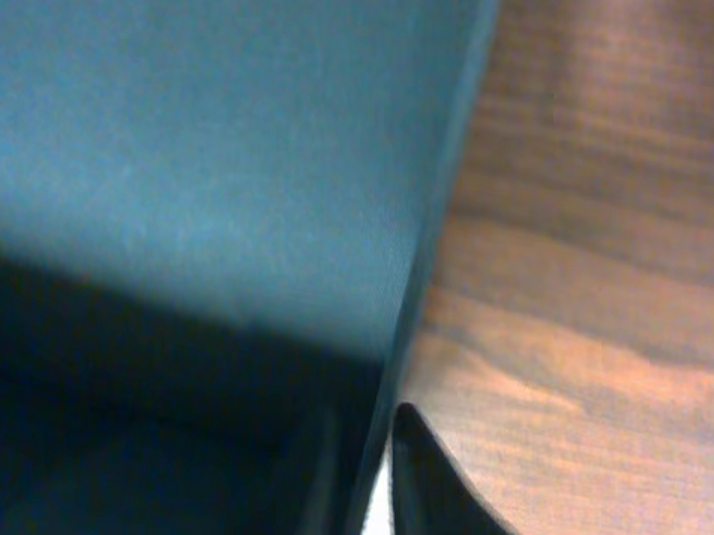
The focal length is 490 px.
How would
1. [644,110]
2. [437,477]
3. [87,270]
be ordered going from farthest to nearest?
[87,270] → [644,110] → [437,477]

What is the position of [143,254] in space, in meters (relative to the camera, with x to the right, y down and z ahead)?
(-0.070, -0.004, 0.159)

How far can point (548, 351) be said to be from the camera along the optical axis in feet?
0.491

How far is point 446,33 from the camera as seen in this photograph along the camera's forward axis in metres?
0.142

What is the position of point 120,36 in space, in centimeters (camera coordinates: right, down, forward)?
(-7.6, -7.4, 15.5)

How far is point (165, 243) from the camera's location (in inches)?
6.21

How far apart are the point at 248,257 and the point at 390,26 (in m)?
0.082

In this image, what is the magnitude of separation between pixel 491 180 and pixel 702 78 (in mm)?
66

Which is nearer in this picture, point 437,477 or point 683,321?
point 437,477

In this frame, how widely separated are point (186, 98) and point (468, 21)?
0.294ft

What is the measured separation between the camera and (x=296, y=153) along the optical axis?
0.491 ft

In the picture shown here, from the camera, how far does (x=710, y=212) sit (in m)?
0.141

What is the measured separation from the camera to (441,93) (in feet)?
0.471

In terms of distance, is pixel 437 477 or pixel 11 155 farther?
pixel 11 155

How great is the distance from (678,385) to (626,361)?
17 mm

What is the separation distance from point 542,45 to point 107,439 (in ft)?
0.597

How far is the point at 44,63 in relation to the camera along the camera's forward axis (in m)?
0.159

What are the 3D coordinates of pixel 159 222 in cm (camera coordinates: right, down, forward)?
(-6.4, -1.5, 15.8)

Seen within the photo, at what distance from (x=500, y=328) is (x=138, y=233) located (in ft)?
0.394

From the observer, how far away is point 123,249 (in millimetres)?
160

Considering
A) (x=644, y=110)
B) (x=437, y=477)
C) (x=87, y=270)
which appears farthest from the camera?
(x=87, y=270)

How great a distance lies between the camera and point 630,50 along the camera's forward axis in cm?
14.0

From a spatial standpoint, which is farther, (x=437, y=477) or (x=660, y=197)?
(x=660, y=197)
